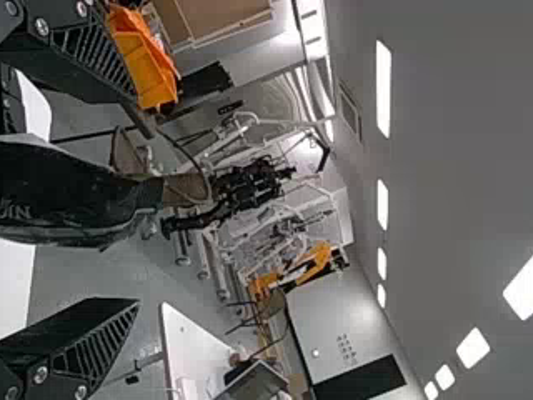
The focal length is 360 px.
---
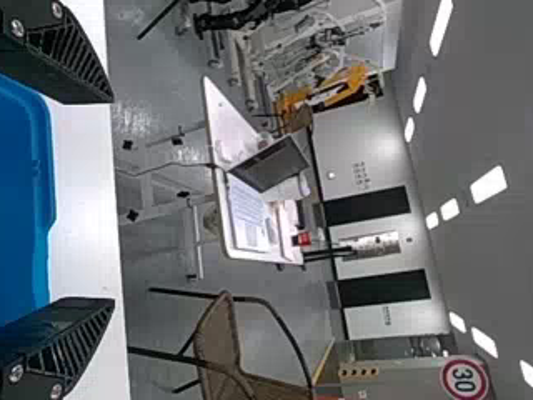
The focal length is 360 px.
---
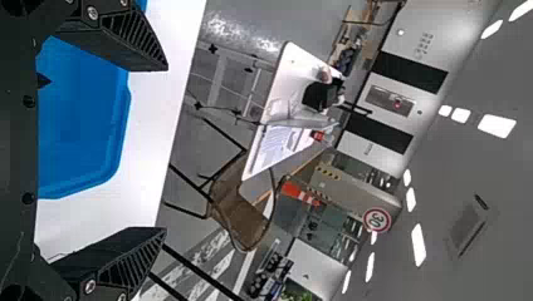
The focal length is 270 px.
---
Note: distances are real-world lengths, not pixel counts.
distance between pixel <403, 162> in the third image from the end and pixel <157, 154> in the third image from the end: 3.0 meters
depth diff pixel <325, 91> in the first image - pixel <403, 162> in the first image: 1.2 meters
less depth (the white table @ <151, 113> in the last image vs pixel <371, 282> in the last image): the white table @ <151, 113> in the last image
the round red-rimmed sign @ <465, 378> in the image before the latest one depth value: 4.0 meters
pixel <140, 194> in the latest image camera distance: 0.5 meters
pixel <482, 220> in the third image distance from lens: 3.3 meters
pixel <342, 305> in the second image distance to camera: 9.4 meters
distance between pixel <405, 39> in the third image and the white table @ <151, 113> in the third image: 8.8 meters
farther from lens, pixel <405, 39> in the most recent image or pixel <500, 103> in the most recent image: pixel <405, 39> in the most recent image
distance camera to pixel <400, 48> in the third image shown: 7.8 meters
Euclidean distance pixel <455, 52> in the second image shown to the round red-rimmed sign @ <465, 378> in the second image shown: 4.1 meters
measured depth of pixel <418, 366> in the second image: 7.0 meters
